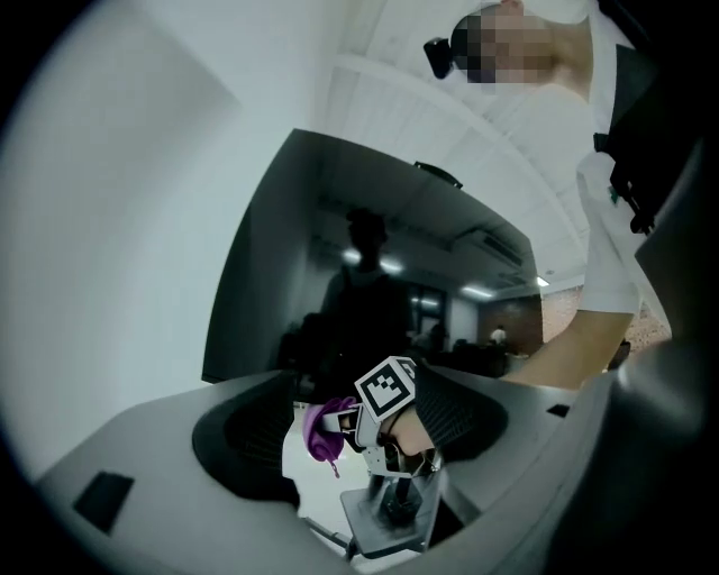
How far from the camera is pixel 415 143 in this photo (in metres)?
1.364

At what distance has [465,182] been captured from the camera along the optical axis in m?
1.648

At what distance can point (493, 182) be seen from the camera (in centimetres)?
151.3

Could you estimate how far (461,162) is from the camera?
1418 millimetres

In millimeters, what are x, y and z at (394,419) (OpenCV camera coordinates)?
(46, 169, 181)

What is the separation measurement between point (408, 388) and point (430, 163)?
2152 millimetres

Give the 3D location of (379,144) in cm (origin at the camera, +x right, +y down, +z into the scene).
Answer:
(21.6, -147.1, 145.0)

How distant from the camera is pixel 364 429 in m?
0.192

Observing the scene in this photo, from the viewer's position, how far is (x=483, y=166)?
4.485 feet

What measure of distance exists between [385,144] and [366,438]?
2105mm

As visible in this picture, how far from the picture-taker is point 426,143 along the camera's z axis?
4.377 feet

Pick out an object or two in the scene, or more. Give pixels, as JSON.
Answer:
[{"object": "cloth", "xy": [316, 443]}, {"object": "TV", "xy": [371, 292]}]

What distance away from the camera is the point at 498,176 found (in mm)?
1419
